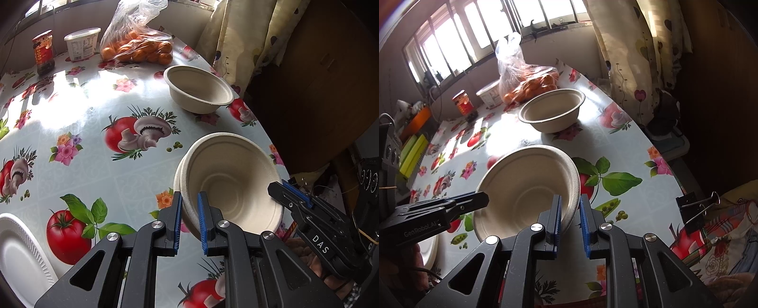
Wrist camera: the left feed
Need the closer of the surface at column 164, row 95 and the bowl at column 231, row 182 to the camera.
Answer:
the bowl at column 231, row 182
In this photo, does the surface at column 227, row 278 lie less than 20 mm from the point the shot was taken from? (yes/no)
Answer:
no
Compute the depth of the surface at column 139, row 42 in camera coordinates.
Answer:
26.3 cm
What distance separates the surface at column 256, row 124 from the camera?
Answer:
29.3 cm
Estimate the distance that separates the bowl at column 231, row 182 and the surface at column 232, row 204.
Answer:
3.0 cm
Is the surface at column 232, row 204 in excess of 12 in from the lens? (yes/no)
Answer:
no
